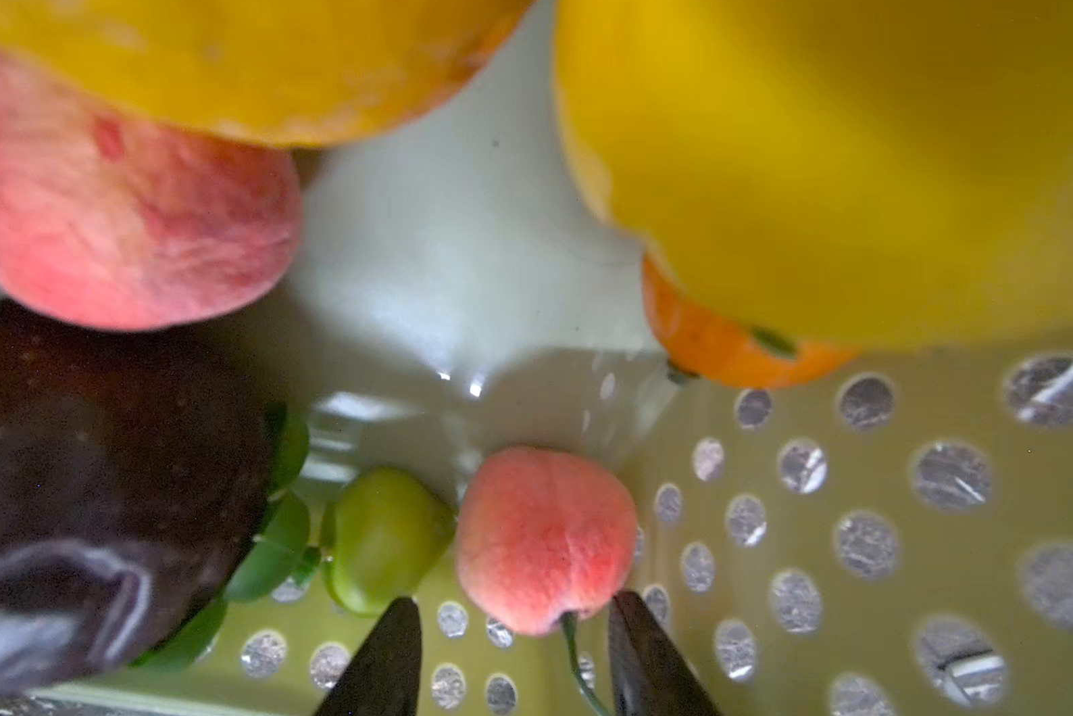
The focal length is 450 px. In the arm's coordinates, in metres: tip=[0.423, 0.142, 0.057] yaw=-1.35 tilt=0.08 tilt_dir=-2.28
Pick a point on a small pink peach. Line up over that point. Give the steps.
Small pink peach: pixel (545, 534)
Where the gripper would land: (510, 615)
Gap right in the picture ≈ 0.008 m
Gap up in the picture ≈ 0.012 m
Picture right, in the arm's axes = (cos(yaw), sin(yaw)) = (cos(-1.35), sin(-1.35)) = (0.219, -0.976)
Picture up, in the arm's axes = (-sin(yaw), cos(yaw)) = (0.976, 0.219)
Move = gap right × picture right + gap up × picture up = 0.008 × (0.219, -0.976) + 0.012 × (0.976, 0.219) = (0.013, -0.005) m
Target = tip + move = (0.423, 0.142) + (0.013, -0.005) = (0.436, 0.137) m
Length of the move = √(0.013² + (-0.005)²) = 0.014 m
Already lined up (within 0.02 m)? 0.014 < 0.02, so yes
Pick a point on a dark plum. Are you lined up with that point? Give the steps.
Dark plum: pixel (44, 485)
Where the gripper would land: (510, 615)
Gap right in the picture ≈ -0.062 m
Gap up in the picture ≈ 0.048 m
Picture right, in the arm's axes = (cos(yaw), sin(yaw)) = (cos(-1.35), sin(-1.35)) = (0.219, -0.976)
Picture up, in the arm's axes = (-sin(yaw), cos(yaw)) = (0.976, 0.219)
Move = gap right × picture right + gap up × picture up = -0.062 × (0.219, -0.976) + 0.048 × (0.976, 0.219) = (0.033, 0.071) m
Target = tip + move = (0.423, 0.142) + (0.033, 0.071) = (0.456, 0.213) m
Length of the move = √(0.033² + 0.071²) = 0.078 m
Lined up (within 0.02 m)? 0.078 ≥ 0.02, so no
